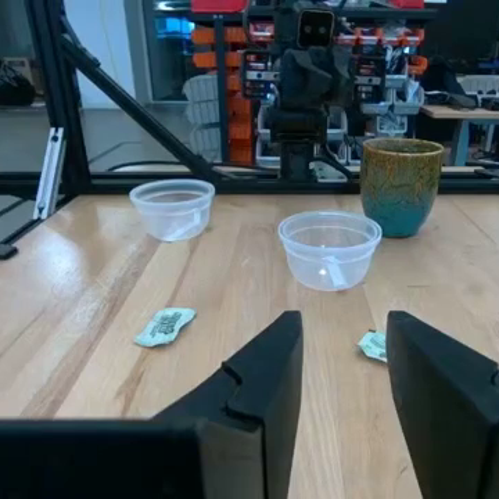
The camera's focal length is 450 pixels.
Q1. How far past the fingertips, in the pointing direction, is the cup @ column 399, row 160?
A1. Close to 41.9cm.

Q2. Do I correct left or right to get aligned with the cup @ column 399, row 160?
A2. Should be right.

